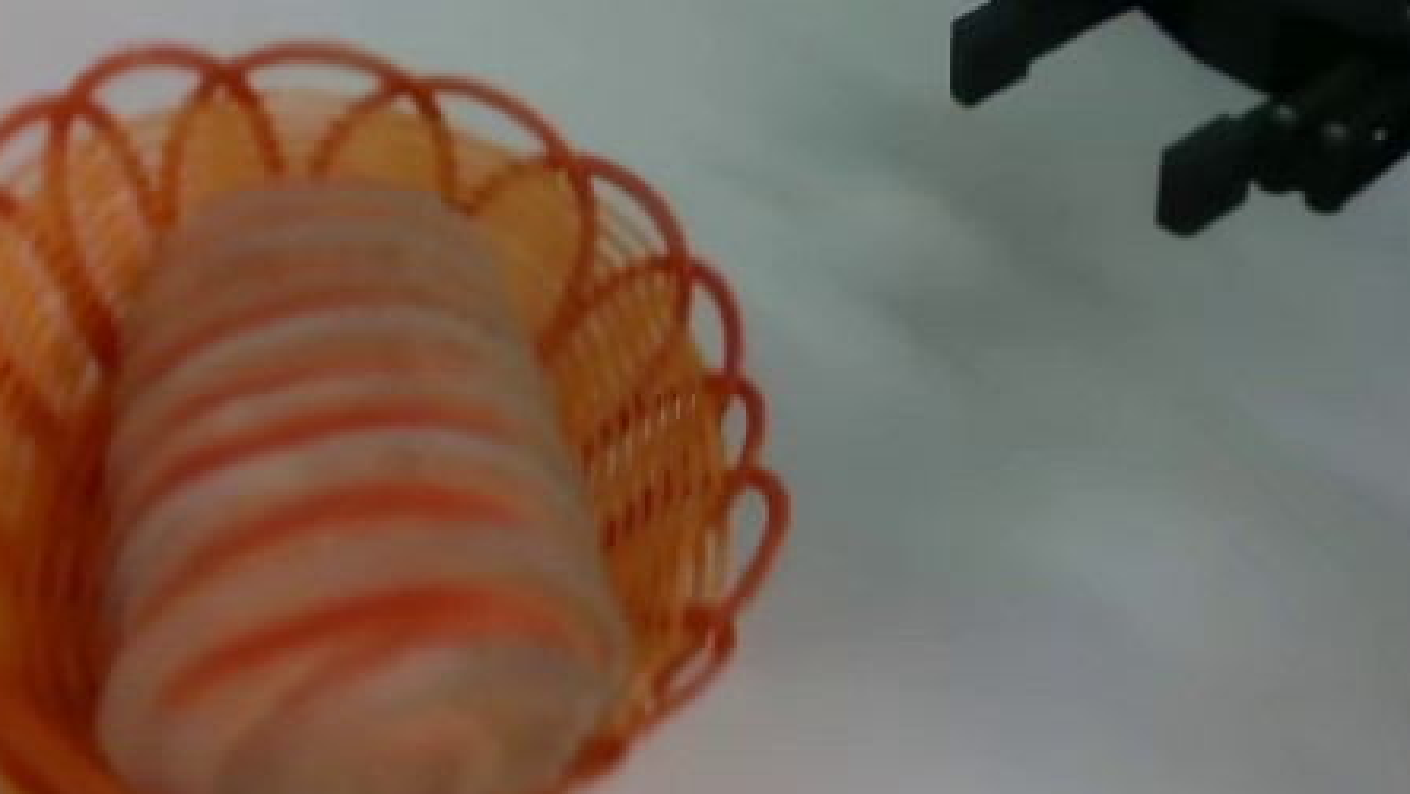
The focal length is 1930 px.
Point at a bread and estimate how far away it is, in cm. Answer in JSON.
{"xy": [369, 617], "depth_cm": 22.2}
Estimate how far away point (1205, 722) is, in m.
0.372
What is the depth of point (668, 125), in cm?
49.5
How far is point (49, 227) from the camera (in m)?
0.309
